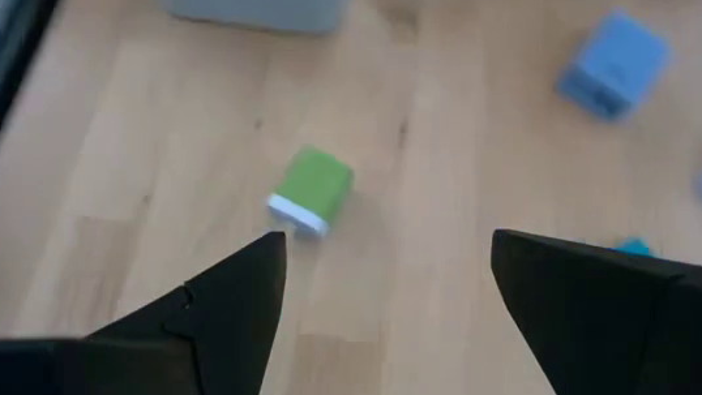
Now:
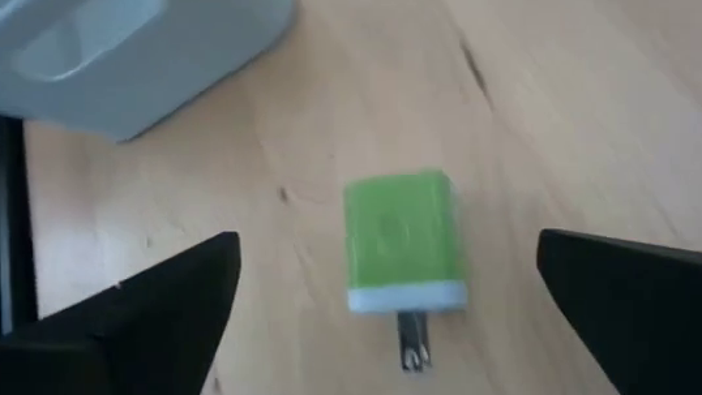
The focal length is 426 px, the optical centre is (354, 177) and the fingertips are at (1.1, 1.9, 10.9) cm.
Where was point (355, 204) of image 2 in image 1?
[305, 157]
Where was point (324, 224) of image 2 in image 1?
[272, 154]
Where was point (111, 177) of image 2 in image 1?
[141, 32]
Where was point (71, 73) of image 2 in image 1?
out of view
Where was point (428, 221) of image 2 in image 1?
[331, 189]
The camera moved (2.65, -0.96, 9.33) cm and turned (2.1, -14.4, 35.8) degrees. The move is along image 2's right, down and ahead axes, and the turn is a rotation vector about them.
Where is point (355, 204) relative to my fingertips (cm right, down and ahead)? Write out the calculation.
In image 1: (305, 157)
Lens distortion: small
Without the rotation = (305, 157) rotated by (-2.1, 14.4, -35.8) degrees = (408, 172)
Parallax in x = 408 − 355 = 53 px
Pixels from centre = 408 − 354 = 54 px
Depth = (focal length × move right − pixels from centre × move ahead) ÷ parallax = (426 × 2.65 − 54 × 9.33) ÷ 53 = (1128.9 − 503.82) ÷ 53 = 625.08 ÷ 53 = 11.8 cm
Right of the camera = (x − centre x) × depth ÷ focal length = (355 − 354) × 11.8 ÷ 426 = 0.0 cm
Down from the camera = (y − centre y) × depth ÷ focal length = (204 − 177) × 11.8 ÷ 426 = 0.7 cm
From the fingertips = (right, down, depth) − fingertips = (0.0, 0.7, 11.8) − (1.1, 1.9, 10.9) = (-1.1, -1.2, 0.9) cm
Between the fingers? maybe
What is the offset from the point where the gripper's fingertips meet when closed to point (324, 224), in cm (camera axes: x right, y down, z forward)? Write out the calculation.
In image 1: (272, 154)
Lens distortion: small
Without the rotation = (272, 154) rotated by (-2.1, 14.4, -35.8) degrees = (380, 188)
Parallax in x = 380 − 324 = 56 px
Pixels from centre = 380 − 354 = 26 px
Depth = (focal length × move right − pixels from centre × move ahead) ÷ parallax = (426 × 2.65 − 26 × 9.33) ÷ 56 = (1128.9 − 242.58) ÷ 56 = 886.32 ÷ 56 = 15.8 cm
Right of the camera = (x − centre x) × depth ÷ focal length = (324 − 354) × 15.8 ÷ 426 = -1.1 cm
Down from the camera = (y − centre y) × depth ÷ focal length = (224 − 177) × 15.8 ÷ 426 = 1.7 cm
From the fingertips = (right, down, depth) − fingertips = (-1.1, 1.7, 15.8) − (1.1, 1.9, 10.9) = (-2.2, -0.2, 4.9) cm
Between the fingers? no
